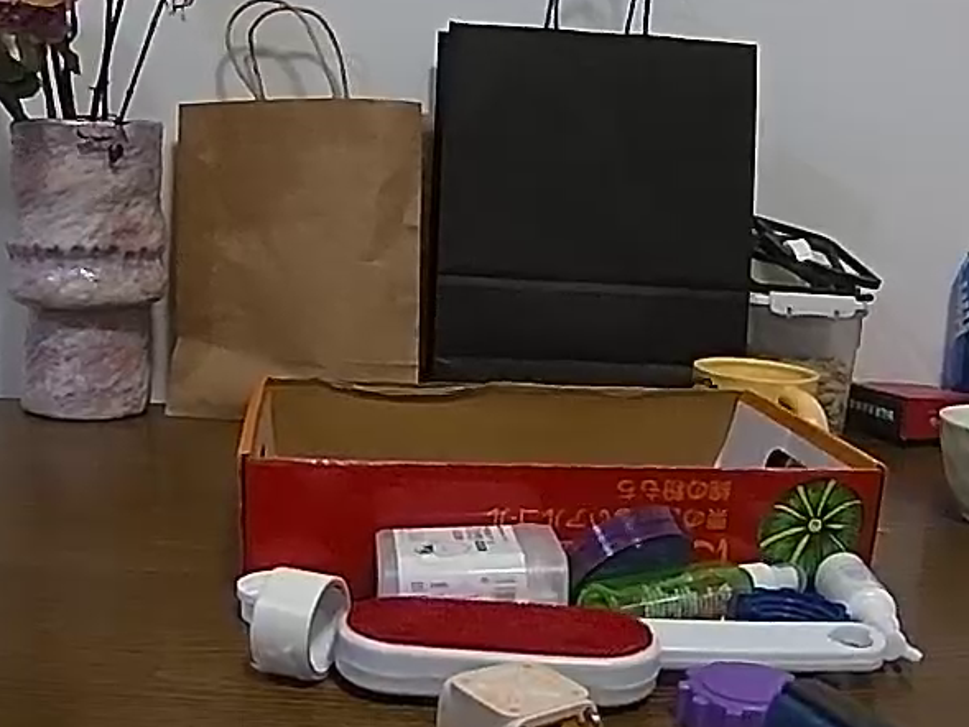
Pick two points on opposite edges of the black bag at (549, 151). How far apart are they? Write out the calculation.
Real size ≈ 25.8 cm
Edge pixels: (431, 147), (753, 158)
Size in pixels = √((753 − 431)² + (158 − 147)²) = 322 px
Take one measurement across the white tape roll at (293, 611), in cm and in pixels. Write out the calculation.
Real size ≈ 4.4 cm
Edge pixels: (278, 677), (296, 570)
Size in pixels = √((296 − 278)² + (677 − 570)²) = 109 px
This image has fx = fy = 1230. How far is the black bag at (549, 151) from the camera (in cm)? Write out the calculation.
Distance = focal length × real size / size in pixels = 1230 × 25.8 / 322 = 98.6 cm
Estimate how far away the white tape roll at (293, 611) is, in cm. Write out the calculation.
Distance = focal length × real size / size in pixels = 1230 × 4.4 / 109 = 49.7 cm
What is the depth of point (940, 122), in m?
1.04
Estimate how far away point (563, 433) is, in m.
0.82
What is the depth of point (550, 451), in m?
0.82
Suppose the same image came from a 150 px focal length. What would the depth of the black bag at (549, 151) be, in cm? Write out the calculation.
Distance = focal length × real size / size in pixels = 150 × 25.8 / 322 = 12.0 cm
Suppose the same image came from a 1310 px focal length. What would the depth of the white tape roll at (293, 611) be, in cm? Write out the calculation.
Distance = focal length × real size / size in pixels = 1310 × 4.4 / 109 = 52.9 cm
